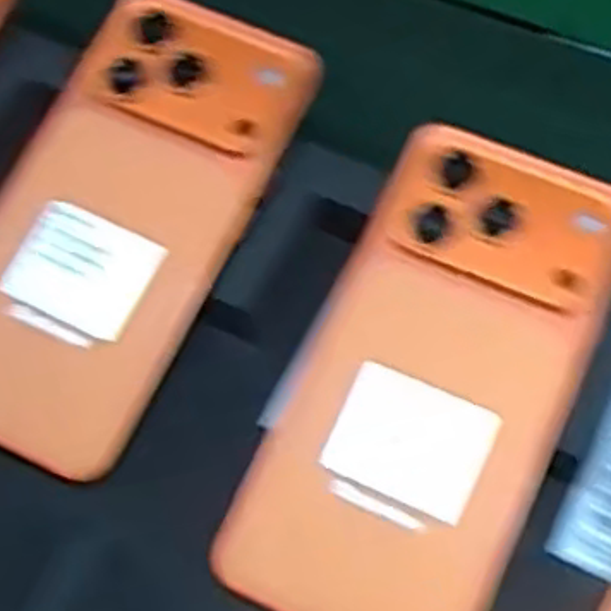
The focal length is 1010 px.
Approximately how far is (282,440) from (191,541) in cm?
4.0

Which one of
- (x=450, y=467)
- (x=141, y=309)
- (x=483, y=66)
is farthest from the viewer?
(x=483, y=66)

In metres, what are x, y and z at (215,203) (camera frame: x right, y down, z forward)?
(-0.030, -0.034, 0.334)

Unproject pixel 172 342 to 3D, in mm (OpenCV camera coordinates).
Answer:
(-42, 12, 323)

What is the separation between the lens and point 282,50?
0.346m

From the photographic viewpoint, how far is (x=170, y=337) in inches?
12.71

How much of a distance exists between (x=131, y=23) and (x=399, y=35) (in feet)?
0.404

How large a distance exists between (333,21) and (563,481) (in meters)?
0.224

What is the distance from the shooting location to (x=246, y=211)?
1.095 ft

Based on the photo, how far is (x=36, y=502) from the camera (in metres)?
0.310

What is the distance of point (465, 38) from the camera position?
1.370 feet

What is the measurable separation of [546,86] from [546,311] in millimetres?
128

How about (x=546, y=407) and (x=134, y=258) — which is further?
(x=134, y=258)

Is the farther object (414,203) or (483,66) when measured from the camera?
(483,66)

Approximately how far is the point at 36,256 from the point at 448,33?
0.647ft

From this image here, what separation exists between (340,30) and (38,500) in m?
0.235

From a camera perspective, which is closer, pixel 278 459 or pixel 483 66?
pixel 278 459

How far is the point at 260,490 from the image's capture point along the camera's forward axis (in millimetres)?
303

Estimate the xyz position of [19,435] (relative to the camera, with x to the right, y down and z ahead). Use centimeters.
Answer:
(-8.9, 4.0, 31.9)

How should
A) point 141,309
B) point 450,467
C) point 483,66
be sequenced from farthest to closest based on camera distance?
point 483,66 > point 141,309 > point 450,467

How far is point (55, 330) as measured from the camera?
32.7 centimetres

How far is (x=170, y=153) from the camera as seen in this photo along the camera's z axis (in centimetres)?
34.3

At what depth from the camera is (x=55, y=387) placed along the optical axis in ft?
1.054
